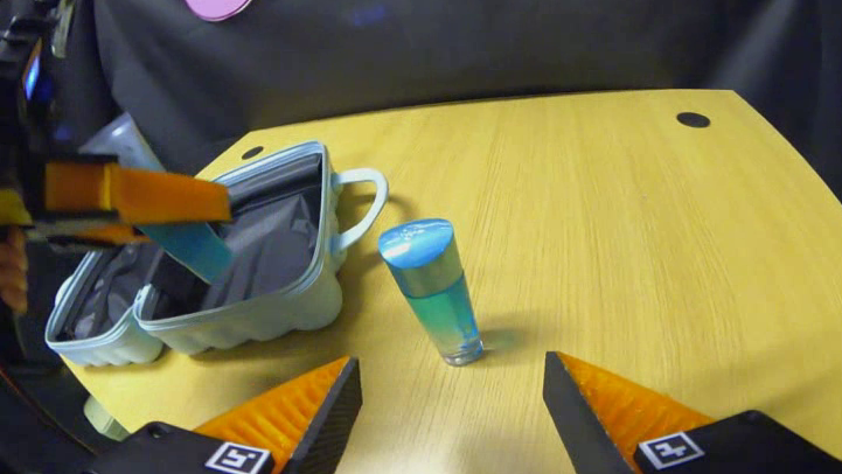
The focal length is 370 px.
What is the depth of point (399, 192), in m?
0.496
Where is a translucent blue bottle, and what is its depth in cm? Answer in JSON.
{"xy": [419, 251], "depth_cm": 17.9}
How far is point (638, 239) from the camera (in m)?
0.328
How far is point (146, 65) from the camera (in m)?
0.748
